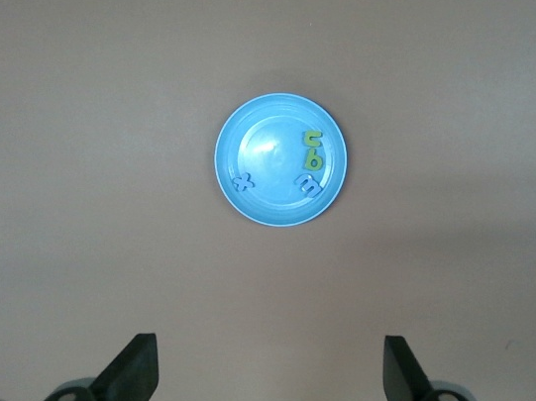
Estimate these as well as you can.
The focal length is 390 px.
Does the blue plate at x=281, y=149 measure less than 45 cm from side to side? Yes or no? Yes
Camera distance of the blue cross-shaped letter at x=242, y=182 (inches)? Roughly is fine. Approximately 24 in.
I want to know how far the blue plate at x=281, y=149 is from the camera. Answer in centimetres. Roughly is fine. It's roughly 59 cm from the lens.
